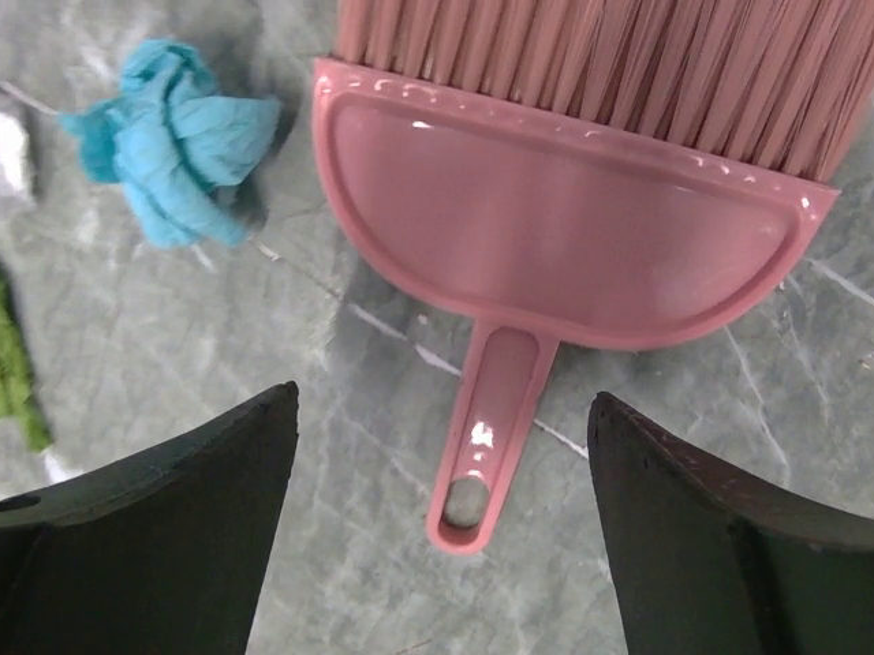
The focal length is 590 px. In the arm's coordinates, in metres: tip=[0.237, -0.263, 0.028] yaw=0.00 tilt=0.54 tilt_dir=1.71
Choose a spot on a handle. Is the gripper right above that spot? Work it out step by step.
Handle: pixel (508, 354)
Where the gripper would land: (450, 368)
Gap right in the picture ≈ 0.016 m
Gap up in the picture ≈ 0.008 m
Picture right, in the arm's axes = (cos(yaw), sin(yaw)) = (cos(0.00), sin(0.00)) = (1.000, 0.000)
Picture up, in the arm's axes = (-sin(yaw), cos(yaw)) = (0.000, 1.000)
Move = gap right × picture right + gap up × picture up = 0.016 × (1.000, 0.000) + 0.008 × (0.000, 1.000) = (0.016, 0.008) m
Goal = tip + move = (0.237, -0.263) + (0.016, 0.008) = (0.253, -0.255) m
Length of the move = √(0.016² + 0.008²) = 0.018 m
Lined up (within 0.02 m)? 0.018 < 0.02, so yes
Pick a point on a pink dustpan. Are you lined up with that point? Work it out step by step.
Pink dustpan: pixel (566, 228)
Where the gripper would land: (450, 368)
Gap right in the picture ≈ 0.029 m
Gap up in the picture ≈ 0.043 m
Picture right, in the arm's axes = (cos(yaw), sin(yaw)) = (cos(0.00), sin(0.00)) = (1.000, 0.000)
Picture up, in the arm's axes = (-sin(yaw), cos(yaw)) = (0.000, 1.000)
Move = gap right × picture right + gap up × picture up = 0.029 × (1.000, 0.000) + 0.043 × (0.000, 1.000) = (0.029, 0.043) m
Goal = tip + move = (0.237, -0.263) + (0.029, 0.043) = (0.266, -0.220) m
Length of the move = √(0.029² + 0.043²) = 0.052 m
Lined up (within 0.02 m)? 0.052 ≥ 0.02, so no
